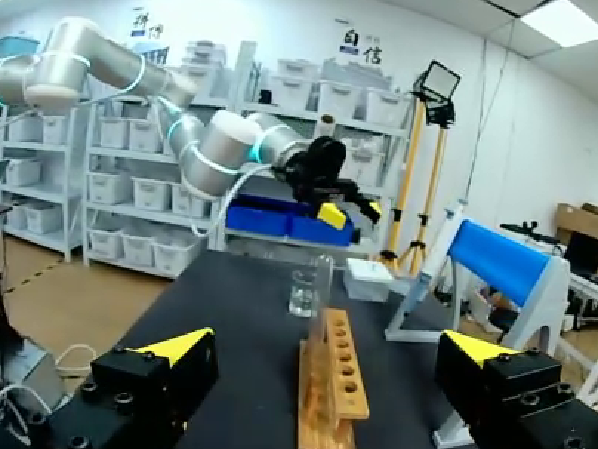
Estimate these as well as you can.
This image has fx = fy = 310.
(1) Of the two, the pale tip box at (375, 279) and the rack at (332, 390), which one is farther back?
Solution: the pale tip box
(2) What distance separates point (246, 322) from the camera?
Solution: 58.1 cm
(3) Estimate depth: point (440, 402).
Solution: 39.0 cm
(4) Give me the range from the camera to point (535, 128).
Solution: 238.6 cm
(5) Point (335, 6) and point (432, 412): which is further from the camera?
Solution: point (335, 6)
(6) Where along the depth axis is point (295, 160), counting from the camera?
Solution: 55.6 cm
